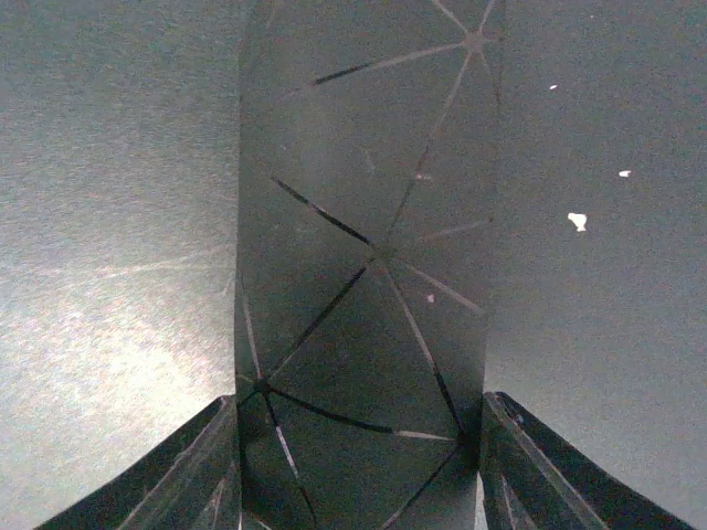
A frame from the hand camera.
What is the distance between the camera and pixel (56,170), in centimeters?

Approx. 11 centimetres.

Which one is closer up, pixel (526,380) or pixel (497,78)?

Pixel (497,78).

Of pixel (477,123) and pixel (559,44), is the latter farther from the camera?

Yes.

depth from camera for pixel (21,173)
(in centimeters)

Approx. 11 centimetres.

how far away is pixel (412,495) from the camera in this shot
(in centimeters)

Approx. 8 centimetres.

